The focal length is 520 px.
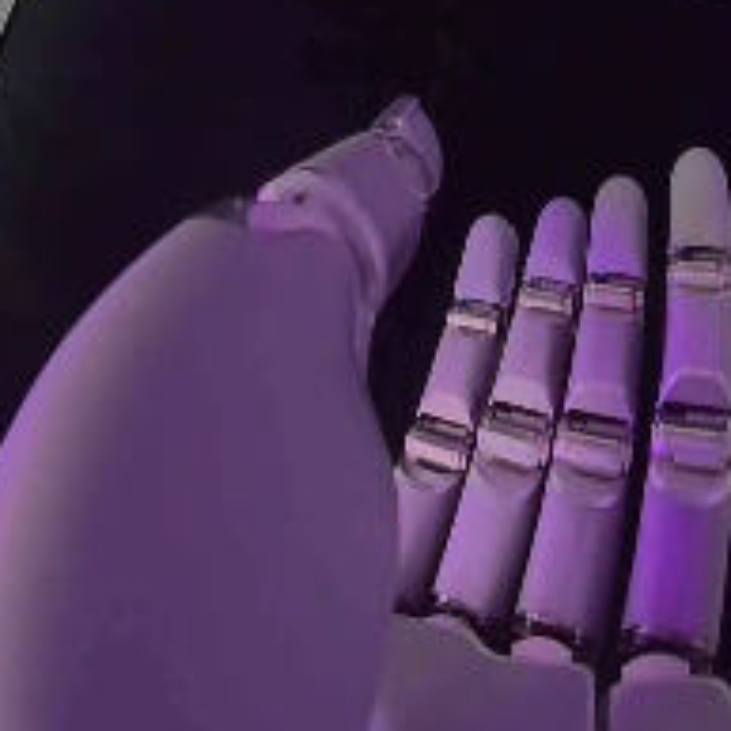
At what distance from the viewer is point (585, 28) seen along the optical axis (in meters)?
0.610

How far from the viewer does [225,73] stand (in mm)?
816

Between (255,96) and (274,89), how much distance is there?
3.5 cm

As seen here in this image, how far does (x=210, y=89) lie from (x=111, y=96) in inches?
10.27

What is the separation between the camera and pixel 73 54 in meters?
0.982

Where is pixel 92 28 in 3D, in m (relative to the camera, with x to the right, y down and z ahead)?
(-0.626, -0.620, 0.978)

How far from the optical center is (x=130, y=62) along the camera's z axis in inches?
35.67

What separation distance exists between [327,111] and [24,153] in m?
0.759

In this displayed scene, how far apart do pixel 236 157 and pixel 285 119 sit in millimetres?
93

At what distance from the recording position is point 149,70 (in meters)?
0.881

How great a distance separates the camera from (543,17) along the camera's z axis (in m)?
0.646

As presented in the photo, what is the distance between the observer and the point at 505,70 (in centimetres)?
65.9

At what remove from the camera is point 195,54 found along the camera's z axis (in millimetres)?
849

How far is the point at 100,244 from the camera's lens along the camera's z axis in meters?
0.835

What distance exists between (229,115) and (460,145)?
391 millimetres

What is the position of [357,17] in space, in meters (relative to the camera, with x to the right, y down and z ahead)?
(-0.007, -0.449, 0.754)

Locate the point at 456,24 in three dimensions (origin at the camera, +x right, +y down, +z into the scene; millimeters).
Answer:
(142, -404, 696)
